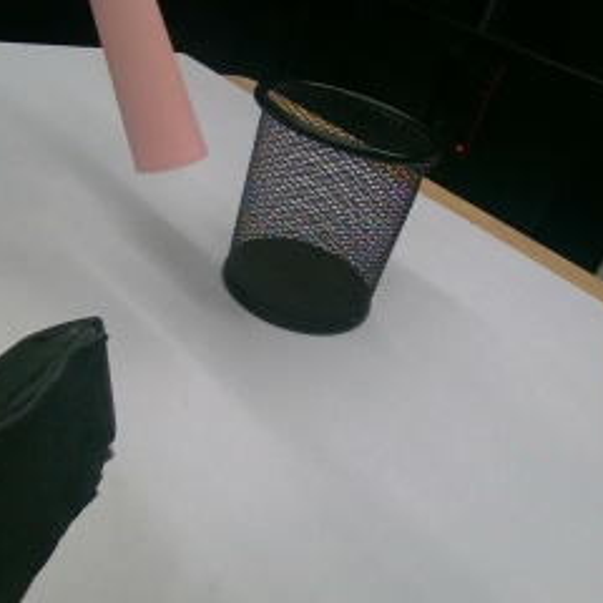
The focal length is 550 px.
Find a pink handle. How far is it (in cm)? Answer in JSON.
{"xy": [164, 139], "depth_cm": 22.6}
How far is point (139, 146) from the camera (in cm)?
22.8
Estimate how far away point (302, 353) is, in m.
0.259
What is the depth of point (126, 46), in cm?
21.4
